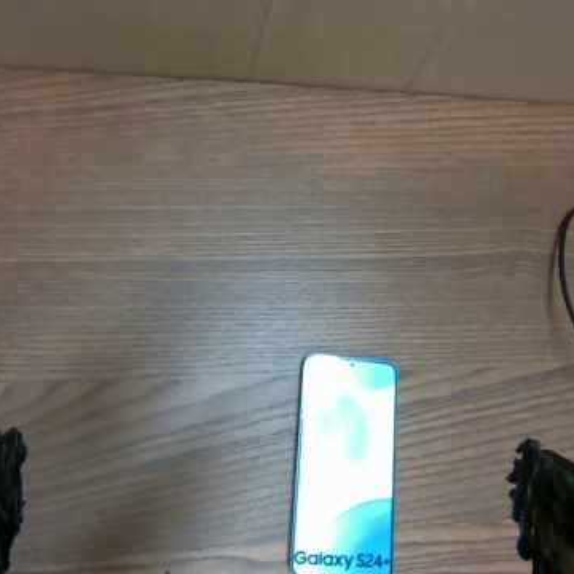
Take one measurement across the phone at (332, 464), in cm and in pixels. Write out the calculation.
Real size: about 7.5 cm
Endpoints: (298, 463), (395, 466)
Size in pixels = sqrt((395 - 298)^2 + (466 - 463)^2) = 97 px
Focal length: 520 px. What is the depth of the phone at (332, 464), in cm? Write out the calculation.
Distance = focal length * real size / size in pixels = 520 * 7.5 / 97 = 40.2 cm
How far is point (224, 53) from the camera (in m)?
0.42
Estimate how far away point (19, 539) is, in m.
0.34
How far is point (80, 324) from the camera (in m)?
0.39
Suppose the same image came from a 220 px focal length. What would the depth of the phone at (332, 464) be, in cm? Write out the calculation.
Distance = focal length * real size / size in pixels = 220 * 7.5 / 97 = 17.0 cm
